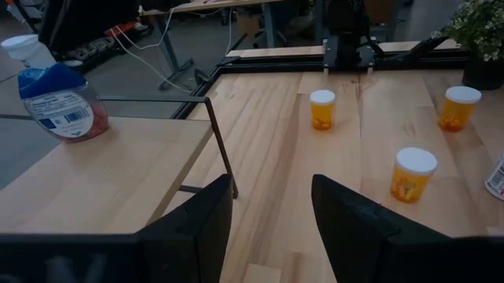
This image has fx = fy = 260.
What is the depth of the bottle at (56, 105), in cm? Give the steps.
Physical span ≈ 6.8 cm
Edge pixels: (36, 122), (86, 82)
Apparent span = √((86 − 36)² + (122 − 82)²) = 64 px
Distance from the camera = focal length × physical span ÷ apparent span = 260 × 6.8 ÷ 64 = 27.6 cm
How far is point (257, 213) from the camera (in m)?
0.377
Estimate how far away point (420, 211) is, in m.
0.339
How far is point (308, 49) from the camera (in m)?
0.808
